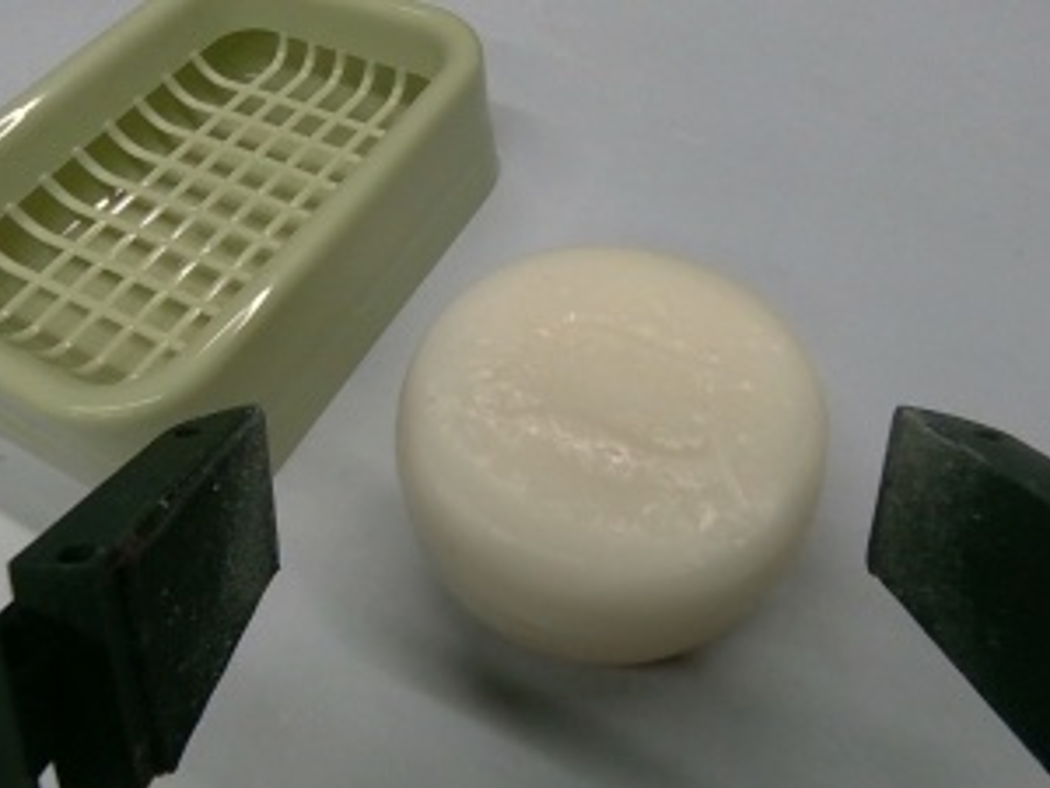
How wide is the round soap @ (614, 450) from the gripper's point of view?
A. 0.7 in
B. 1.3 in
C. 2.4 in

C

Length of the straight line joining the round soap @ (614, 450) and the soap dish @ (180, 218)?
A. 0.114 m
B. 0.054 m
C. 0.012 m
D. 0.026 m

A

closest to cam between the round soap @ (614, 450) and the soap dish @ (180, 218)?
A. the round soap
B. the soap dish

A

